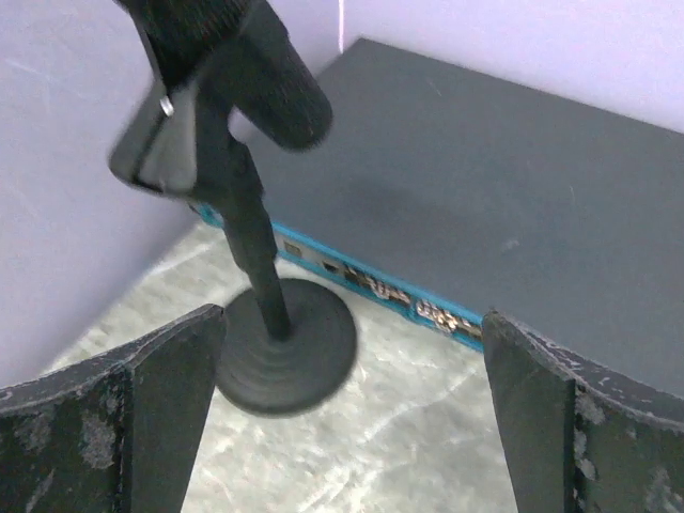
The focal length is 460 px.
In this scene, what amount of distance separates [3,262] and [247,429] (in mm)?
194

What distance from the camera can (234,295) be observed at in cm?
38.3

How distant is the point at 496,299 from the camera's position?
32.0cm

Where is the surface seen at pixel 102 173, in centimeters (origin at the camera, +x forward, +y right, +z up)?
(35.5, -17.8, 6.2)

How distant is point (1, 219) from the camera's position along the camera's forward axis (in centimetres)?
30.4

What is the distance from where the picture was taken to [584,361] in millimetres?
95

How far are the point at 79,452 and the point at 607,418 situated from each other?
0.276 feet

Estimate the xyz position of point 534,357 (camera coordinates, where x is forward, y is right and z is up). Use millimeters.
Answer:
(99, 42, -22)

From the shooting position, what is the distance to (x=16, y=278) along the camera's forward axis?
1.069ft

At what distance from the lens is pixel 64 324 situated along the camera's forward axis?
1.199ft

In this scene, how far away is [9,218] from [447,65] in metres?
0.423

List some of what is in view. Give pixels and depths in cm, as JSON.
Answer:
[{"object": "microphone", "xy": [260, 245], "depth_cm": 24.6}, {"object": "table", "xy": [401, 428], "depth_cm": 31.2}, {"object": "black box", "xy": [561, 215], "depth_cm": 36.4}]

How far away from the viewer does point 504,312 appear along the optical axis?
12.35 inches

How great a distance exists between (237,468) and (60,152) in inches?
9.50

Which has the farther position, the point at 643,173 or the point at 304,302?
the point at 643,173

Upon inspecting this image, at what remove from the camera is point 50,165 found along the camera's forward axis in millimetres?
318

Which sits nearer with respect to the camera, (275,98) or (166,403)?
(166,403)
